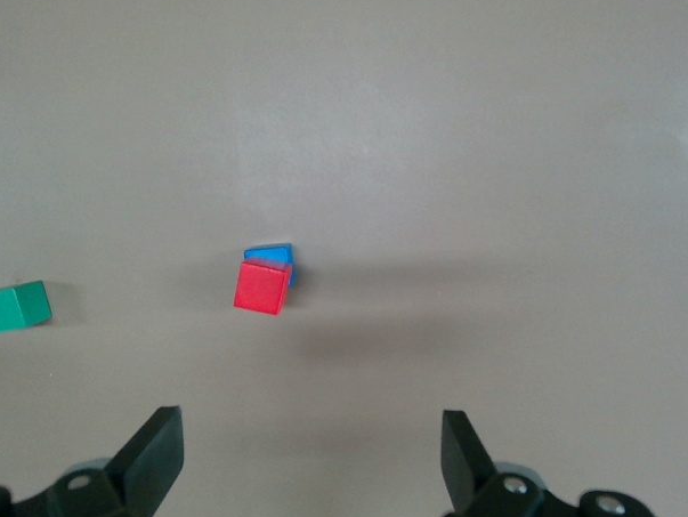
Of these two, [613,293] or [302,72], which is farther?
[613,293]

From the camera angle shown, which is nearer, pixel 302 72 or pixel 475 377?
pixel 302 72

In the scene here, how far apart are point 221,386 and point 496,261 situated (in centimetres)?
39.0

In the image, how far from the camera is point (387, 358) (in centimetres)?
57.4

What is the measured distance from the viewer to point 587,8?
51.5 centimetres

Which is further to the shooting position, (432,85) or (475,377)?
(475,377)

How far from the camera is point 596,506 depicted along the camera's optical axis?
9.6cm

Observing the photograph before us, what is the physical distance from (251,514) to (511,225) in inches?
20.52

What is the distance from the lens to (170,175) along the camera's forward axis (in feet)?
1.78

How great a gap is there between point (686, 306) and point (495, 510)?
24.44 inches

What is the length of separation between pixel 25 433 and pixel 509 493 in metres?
0.70

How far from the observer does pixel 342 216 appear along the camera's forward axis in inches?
21.61

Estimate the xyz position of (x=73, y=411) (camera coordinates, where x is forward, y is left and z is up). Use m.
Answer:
(0.585, 0.361, -0.204)

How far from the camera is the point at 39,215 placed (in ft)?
1.80

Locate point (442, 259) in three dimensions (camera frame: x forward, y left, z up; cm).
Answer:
(55.6, -12.3, -0.1)

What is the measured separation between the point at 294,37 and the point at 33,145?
13.63 inches

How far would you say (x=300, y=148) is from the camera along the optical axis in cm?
53.8

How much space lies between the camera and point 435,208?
1.796 ft

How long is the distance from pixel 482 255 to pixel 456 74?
22.1 cm

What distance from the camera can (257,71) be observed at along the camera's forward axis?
20.70 inches

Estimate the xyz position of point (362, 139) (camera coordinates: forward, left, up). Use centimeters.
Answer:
(53.6, -2.2, 14.4)
